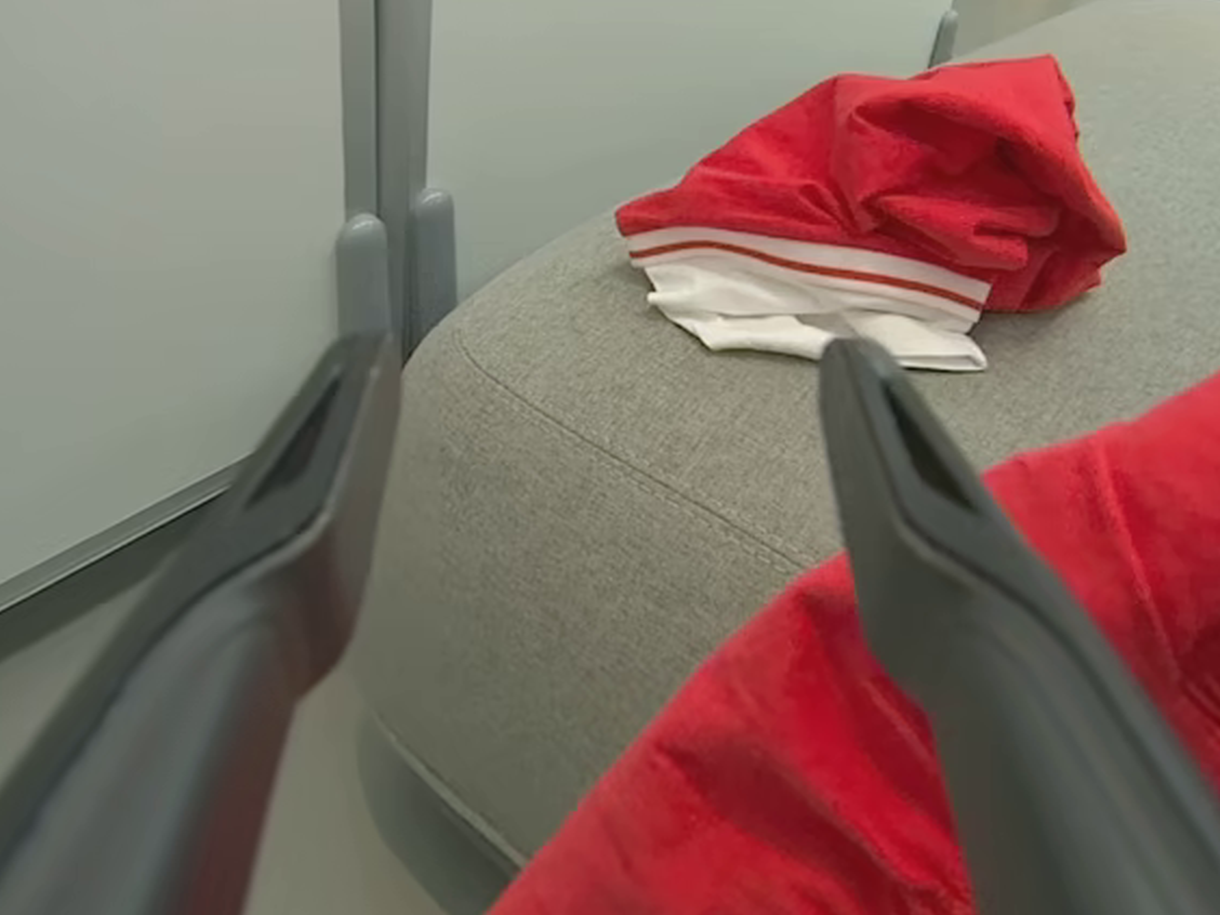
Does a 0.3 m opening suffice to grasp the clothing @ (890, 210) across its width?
yes
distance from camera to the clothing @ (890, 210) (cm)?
Roughly 39.4 cm.
